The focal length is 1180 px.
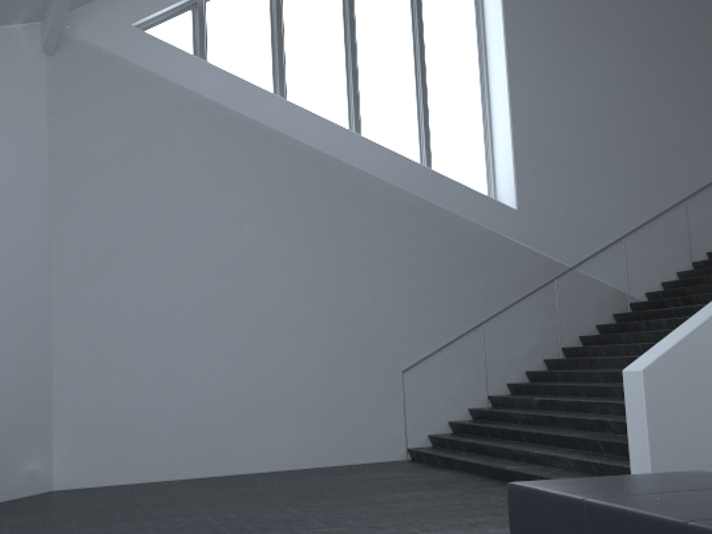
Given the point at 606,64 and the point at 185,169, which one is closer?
the point at 185,169

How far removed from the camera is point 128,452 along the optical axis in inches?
596

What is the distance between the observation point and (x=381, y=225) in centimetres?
1748

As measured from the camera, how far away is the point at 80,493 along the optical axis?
14176 millimetres

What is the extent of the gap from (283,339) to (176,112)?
348 cm

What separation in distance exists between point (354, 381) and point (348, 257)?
179 cm

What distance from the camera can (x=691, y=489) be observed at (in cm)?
758

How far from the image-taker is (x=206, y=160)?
16.1 metres

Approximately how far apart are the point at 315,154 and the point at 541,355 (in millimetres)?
4915

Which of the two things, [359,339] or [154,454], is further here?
[359,339]

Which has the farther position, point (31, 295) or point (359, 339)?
point (359, 339)

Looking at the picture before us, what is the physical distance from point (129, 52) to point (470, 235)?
6.02 meters

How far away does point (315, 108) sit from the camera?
17796 millimetres

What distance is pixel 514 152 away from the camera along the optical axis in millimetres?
18933

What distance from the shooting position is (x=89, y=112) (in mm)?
15273

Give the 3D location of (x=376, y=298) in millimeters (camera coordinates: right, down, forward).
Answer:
(292, 449, 17320)

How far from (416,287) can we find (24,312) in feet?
19.9

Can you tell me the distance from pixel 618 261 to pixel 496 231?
251 centimetres

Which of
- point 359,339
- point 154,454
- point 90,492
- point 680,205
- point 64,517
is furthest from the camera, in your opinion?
point 680,205

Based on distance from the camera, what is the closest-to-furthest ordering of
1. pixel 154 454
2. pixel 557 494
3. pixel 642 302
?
pixel 557 494
pixel 154 454
pixel 642 302

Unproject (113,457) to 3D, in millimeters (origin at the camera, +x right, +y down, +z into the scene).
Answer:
(-3098, 2432, 15040)

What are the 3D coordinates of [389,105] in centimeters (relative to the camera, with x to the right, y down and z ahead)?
(53, -254, 1851)

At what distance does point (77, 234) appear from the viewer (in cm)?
1505
